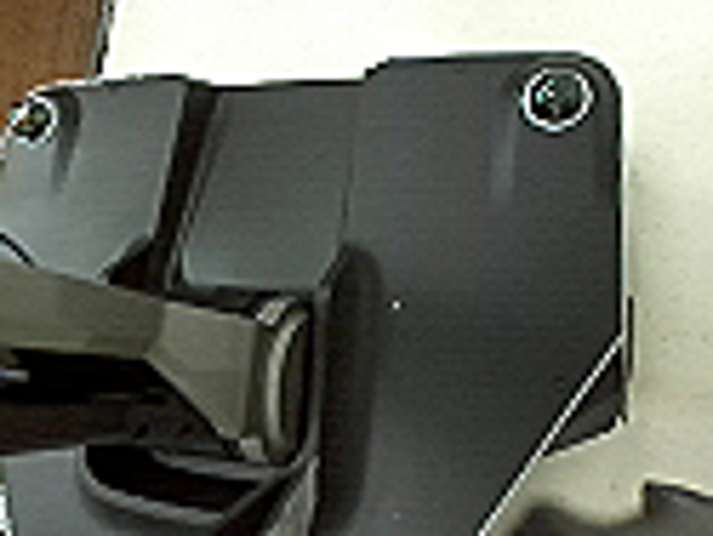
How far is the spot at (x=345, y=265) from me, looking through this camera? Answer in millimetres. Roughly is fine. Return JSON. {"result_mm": 430}
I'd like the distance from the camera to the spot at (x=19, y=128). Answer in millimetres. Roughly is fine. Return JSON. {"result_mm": 597}
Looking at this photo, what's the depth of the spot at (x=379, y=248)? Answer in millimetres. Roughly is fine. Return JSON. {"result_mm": 428}
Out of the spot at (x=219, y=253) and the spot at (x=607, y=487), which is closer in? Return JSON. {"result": "spot at (x=219, y=253)"}
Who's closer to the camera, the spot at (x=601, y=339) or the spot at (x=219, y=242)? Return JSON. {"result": "spot at (x=601, y=339)"}
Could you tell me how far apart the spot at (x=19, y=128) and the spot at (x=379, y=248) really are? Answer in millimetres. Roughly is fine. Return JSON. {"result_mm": 444}
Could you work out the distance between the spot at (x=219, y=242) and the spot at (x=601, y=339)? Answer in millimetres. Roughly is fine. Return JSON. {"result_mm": 353}
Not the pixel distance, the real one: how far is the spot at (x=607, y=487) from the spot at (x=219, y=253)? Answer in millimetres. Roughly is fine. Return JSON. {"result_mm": 515}
